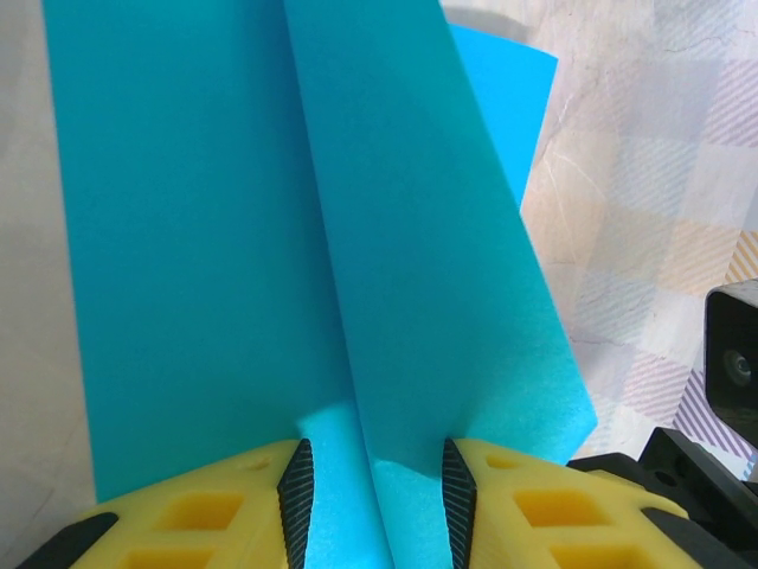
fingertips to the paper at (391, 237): 5cm
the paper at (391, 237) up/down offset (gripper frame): up 5cm
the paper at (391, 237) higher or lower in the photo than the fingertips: higher
